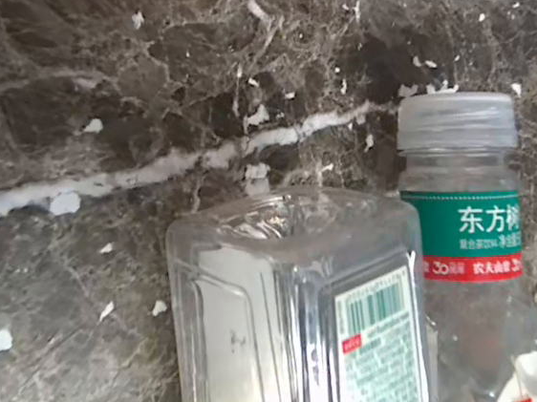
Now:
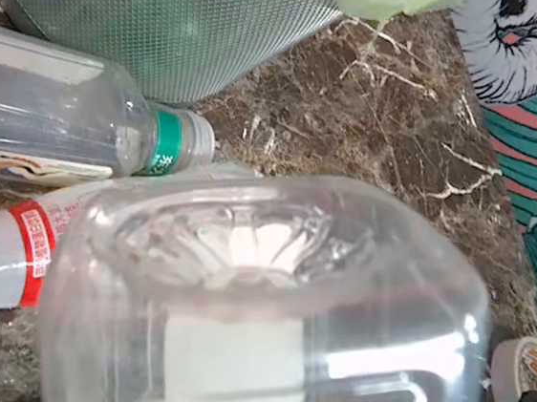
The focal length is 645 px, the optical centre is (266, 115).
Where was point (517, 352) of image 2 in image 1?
out of view
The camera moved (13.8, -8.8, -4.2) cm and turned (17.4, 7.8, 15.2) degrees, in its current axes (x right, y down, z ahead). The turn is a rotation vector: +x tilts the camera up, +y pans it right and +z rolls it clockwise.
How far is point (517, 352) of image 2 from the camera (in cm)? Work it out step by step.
Same point in image 1: out of view, so can't triangulate
Depth ≈ 58.0 cm
